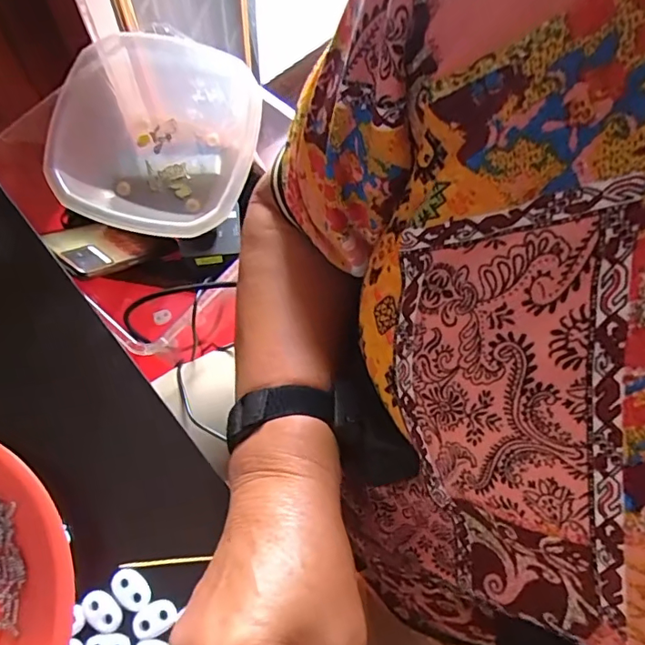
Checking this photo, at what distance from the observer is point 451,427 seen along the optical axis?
210 mm

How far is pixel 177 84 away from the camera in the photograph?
1.971ft

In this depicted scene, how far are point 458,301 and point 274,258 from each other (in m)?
0.15

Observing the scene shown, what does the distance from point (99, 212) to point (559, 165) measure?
46.8cm

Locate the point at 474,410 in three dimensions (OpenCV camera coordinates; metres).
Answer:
(0.058, 0.035, 0.203)

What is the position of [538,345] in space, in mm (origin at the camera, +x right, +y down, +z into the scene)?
(74, 9, 186)

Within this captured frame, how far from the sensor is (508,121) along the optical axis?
0.585 ft

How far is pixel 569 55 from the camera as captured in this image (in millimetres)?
166

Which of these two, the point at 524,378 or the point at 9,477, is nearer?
the point at 524,378

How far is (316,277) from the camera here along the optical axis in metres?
0.33

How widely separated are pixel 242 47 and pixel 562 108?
3.612ft

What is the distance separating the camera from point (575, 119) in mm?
175

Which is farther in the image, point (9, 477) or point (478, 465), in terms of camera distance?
point (9, 477)

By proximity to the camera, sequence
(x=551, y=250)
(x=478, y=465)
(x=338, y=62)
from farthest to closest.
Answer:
(x=338, y=62), (x=478, y=465), (x=551, y=250)

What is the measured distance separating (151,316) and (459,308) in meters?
0.48

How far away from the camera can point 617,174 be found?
165 millimetres

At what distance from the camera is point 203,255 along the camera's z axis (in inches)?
23.79

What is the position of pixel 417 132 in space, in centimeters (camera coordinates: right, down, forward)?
(3.9, -7.9, 22.8)

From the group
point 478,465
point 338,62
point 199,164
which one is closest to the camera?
point 478,465

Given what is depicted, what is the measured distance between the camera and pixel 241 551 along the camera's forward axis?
0.670 feet

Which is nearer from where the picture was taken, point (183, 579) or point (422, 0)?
point (422, 0)

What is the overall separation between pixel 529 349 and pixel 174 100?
0.56m

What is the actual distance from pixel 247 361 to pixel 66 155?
0.42 metres
